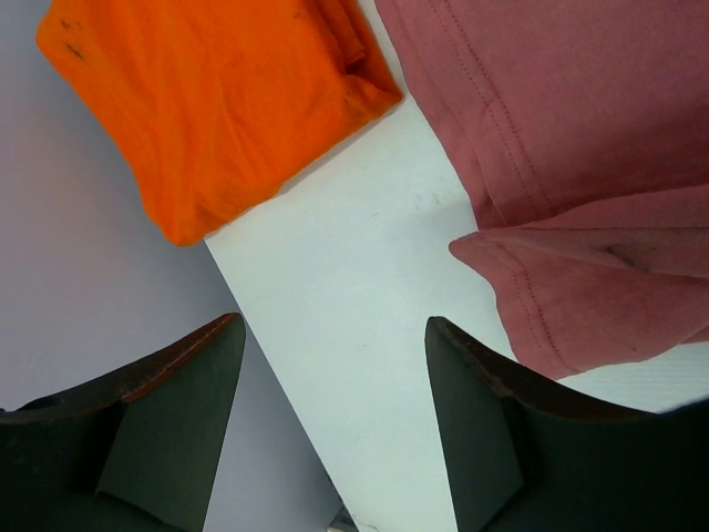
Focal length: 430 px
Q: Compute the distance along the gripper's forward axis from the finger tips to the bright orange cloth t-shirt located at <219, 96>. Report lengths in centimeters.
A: roughly 16.4 cm
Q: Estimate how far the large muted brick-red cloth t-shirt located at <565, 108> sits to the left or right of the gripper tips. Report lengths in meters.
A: right 0.087 m
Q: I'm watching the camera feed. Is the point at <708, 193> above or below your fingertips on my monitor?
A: above
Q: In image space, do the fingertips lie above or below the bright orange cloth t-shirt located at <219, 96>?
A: below
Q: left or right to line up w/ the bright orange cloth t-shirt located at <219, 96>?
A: left
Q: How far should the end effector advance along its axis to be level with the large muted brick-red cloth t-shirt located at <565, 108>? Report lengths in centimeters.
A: roughly 7.1 cm
